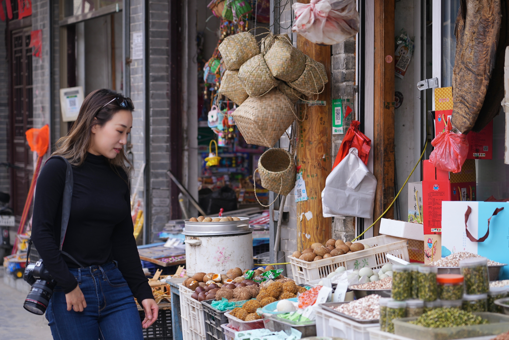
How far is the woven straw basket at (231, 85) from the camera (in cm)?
535.9
